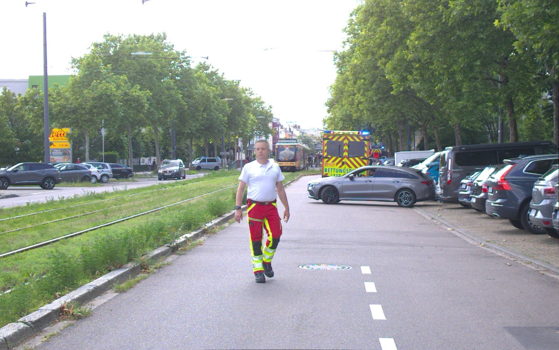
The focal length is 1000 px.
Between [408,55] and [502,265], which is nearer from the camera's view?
[502,265]

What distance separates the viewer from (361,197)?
116 feet

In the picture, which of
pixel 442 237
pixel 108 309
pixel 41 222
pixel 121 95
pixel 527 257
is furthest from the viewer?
pixel 121 95

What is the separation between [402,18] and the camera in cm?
3752

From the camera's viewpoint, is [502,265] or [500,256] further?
[500,256]

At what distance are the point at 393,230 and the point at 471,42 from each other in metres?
13.3

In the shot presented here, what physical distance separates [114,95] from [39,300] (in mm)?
64657

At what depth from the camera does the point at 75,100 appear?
73335mm

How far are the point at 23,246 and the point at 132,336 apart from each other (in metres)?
9.22

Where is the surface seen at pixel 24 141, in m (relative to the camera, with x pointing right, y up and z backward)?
(-18.97, 2.24, -74.73)

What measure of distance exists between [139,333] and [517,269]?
24.0 ft

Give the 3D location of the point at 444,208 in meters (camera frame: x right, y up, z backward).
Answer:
(5.45, -1.20, -32.63)

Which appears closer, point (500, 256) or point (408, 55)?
point (500, 256)

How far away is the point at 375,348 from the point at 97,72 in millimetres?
69504

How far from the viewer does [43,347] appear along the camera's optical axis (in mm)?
7904

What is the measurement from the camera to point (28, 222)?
23.5 m

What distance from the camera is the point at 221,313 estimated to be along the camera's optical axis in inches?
392

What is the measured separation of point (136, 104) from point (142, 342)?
70.1 m

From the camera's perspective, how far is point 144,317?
9512 mm

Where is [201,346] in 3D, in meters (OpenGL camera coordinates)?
(-0.62, -1.42, -8.14)

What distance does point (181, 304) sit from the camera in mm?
10377

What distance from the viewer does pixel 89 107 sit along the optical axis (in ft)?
244

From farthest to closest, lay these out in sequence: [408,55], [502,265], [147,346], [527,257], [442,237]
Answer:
[408,55] > [442,237] > [527,257] > [502,265] > [147,346]
